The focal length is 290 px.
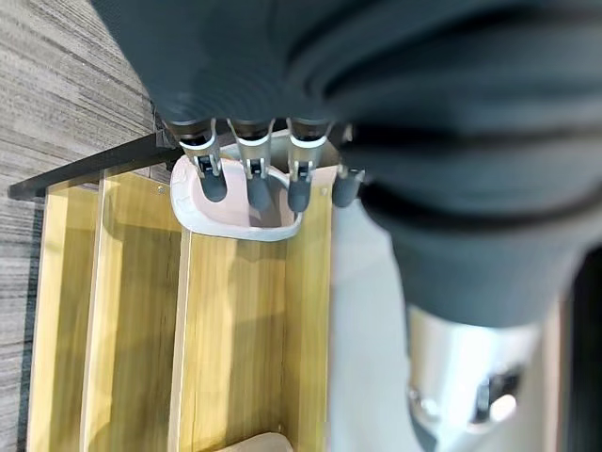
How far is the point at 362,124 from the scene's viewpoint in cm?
6.2

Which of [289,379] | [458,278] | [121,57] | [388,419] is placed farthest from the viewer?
[121,57]

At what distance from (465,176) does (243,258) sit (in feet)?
1.332

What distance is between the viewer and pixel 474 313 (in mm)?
67

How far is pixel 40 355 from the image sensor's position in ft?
1.677

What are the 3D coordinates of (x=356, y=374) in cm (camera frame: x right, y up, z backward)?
(7.9, -21.2, -48.6)

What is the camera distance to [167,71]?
69mm

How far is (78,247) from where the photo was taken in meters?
0.554

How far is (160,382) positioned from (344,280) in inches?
14.35

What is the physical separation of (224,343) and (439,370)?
37.2 cm

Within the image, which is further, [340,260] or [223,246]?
[340,260]

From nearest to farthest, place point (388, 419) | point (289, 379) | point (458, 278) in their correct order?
point (458, 278) → point (388, 419) → point (289, 379)

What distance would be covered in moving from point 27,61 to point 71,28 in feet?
0.431

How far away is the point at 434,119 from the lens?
50mm

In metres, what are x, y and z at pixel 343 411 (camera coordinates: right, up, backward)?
(0.059, -0.276, -0.490)

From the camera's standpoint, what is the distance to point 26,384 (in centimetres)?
56.4

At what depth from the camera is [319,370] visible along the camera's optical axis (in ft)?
1.644

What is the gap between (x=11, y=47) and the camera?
0.529 m

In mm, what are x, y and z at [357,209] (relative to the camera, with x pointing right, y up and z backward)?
(87, 62, -508)

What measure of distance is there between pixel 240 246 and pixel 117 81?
606 mm

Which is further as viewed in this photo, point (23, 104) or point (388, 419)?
point (23, 104)

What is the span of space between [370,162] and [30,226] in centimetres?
74.9

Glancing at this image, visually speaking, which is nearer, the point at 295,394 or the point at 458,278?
the point at 458,278
